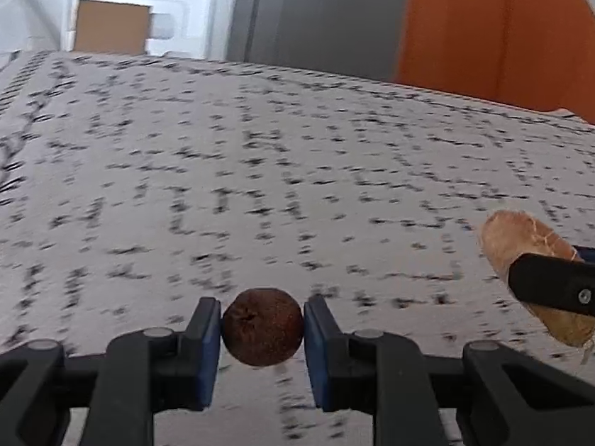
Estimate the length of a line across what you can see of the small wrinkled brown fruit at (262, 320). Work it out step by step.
Physical size ≈ 2.1 cm
Edges: (262, 288), (262, 366)
Size in the image = 366 - 288 = 78 px
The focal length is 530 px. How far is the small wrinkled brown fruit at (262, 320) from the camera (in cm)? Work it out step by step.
Depth = focal length · physical size / size in the image = 530 · 2.1 / 78 = 14.3 cm
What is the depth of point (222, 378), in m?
0.200
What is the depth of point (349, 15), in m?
1.665
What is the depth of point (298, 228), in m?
0.286
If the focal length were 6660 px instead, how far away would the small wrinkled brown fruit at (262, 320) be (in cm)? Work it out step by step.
Depth = focal length · physical size / size in the image = 6660 · 2.1 / 78 = 179.3 cm
